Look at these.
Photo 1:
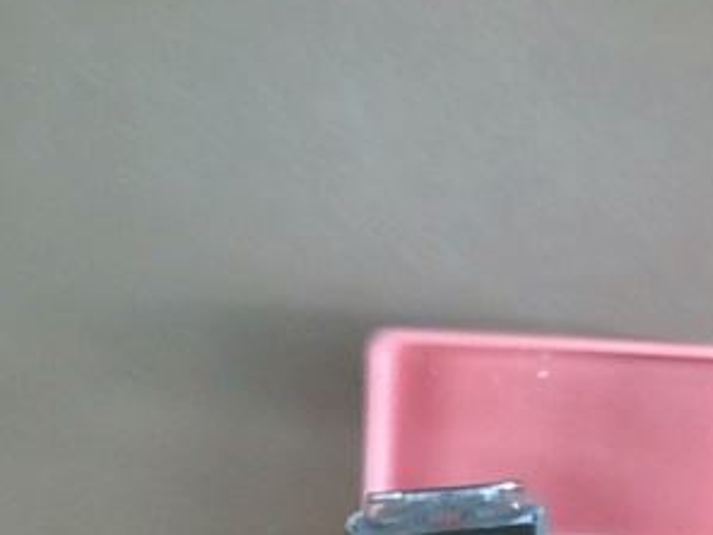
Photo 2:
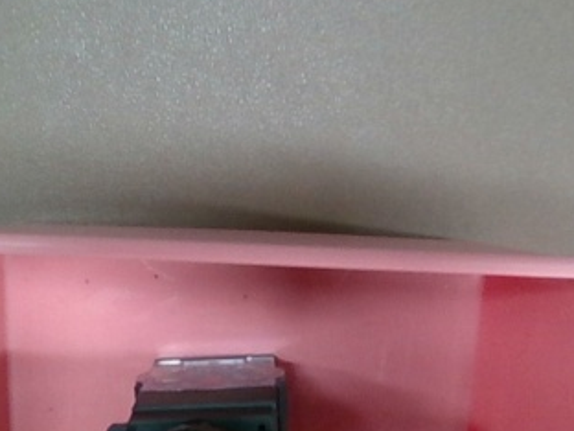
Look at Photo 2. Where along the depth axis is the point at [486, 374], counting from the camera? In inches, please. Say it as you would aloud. Seven inches.
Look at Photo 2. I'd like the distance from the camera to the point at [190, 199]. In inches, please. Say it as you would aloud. Seven inches.
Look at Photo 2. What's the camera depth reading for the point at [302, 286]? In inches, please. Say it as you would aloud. Seven inches.
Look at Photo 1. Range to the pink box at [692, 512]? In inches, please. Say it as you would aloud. Thirteen inches.
